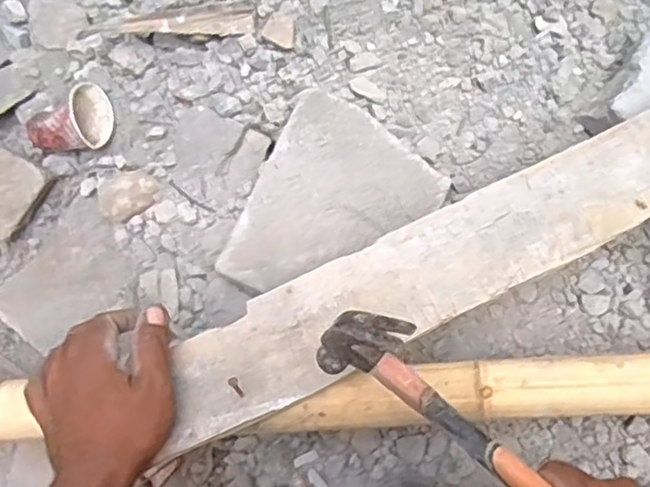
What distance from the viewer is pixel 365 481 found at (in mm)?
660

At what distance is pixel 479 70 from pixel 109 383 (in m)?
0.551

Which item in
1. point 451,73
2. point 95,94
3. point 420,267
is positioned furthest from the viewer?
point 95,94

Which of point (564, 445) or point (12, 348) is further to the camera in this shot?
point (12, 348)

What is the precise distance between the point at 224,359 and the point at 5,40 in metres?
0.645

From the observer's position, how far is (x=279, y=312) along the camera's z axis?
0.565 meters

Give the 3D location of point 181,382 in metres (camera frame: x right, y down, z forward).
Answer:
(-0.118, 0.116, 0.548)

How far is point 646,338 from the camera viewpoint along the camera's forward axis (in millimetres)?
644

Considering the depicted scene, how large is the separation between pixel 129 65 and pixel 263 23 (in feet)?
0.619

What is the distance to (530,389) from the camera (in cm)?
53.2

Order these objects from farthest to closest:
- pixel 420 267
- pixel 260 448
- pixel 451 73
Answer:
1. pixel 451 73
2. pixel 260 448
3. pixel 420 267

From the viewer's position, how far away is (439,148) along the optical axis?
734mm

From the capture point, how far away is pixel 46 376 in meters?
0.540

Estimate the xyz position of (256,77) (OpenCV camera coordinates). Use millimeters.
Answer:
(-81, -204, 800)

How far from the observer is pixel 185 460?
2.291ft

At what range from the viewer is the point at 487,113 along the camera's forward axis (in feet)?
2.485

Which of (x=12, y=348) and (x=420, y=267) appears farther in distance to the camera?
(x=12, y=348)

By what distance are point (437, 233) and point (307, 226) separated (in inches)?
6.54

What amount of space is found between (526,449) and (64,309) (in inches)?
21.67

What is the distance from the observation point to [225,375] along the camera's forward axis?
550 millimetres

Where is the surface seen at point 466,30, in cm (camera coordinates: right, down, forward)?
(17.8, -26.7, 78.4)

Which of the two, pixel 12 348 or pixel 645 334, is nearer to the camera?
pixel 645 334

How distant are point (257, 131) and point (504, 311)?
1.183 feet
